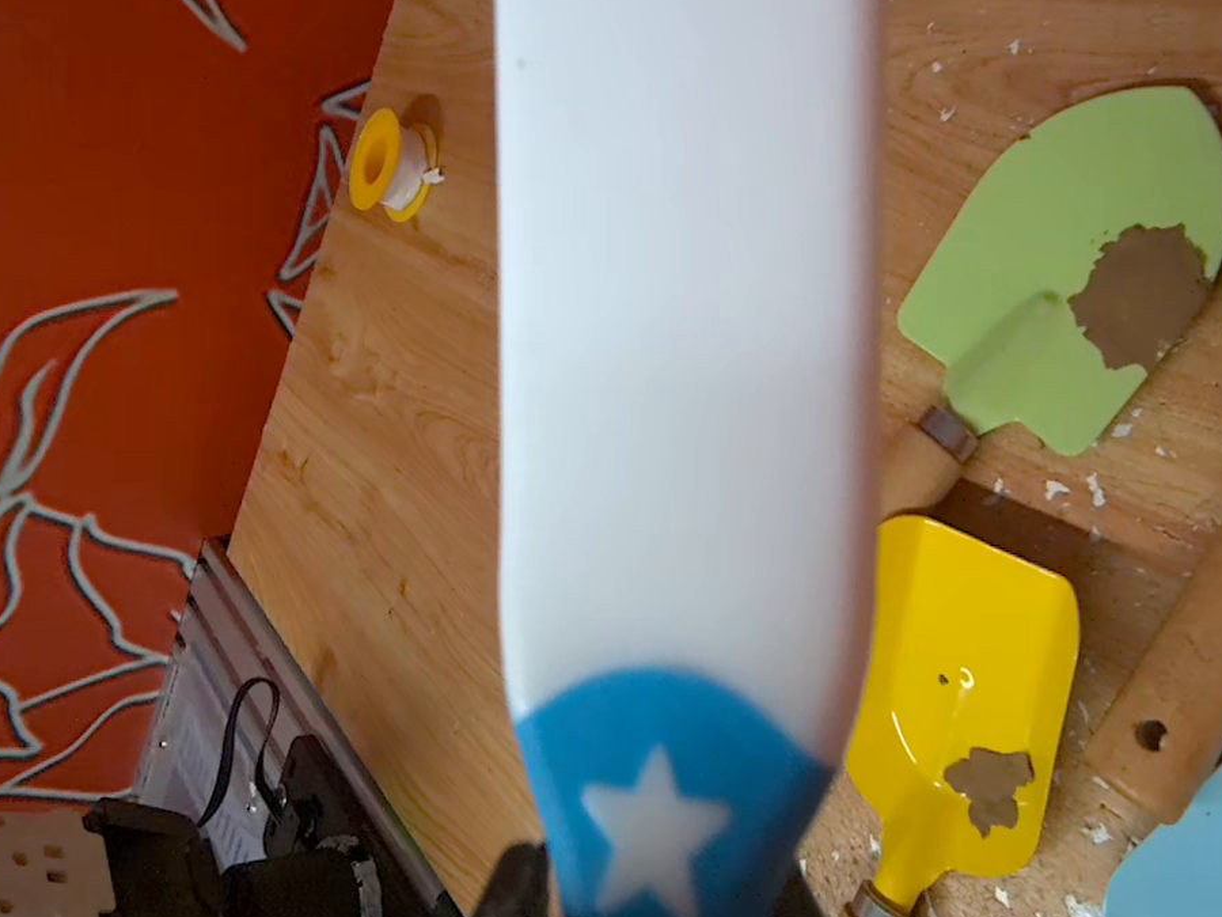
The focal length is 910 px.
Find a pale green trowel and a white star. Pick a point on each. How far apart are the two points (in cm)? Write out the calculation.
Pale green trowel: pixel (1061, 287), depth ~ 27.1 cm
White star: pixel (653, 825), depth ~ 7.0 cm
Offset across the image ~ 13.5 cm
Depth offset = 27.1 - 7.0 = 20.1 cm
Straight-line distance = sqrt(offset across the image**2 + depth offset**2) = sqrt(13.5**2 + 20.1**2) = 24.2 cm
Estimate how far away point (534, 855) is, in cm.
7.7
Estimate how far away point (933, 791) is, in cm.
27.1
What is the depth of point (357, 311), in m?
0.577
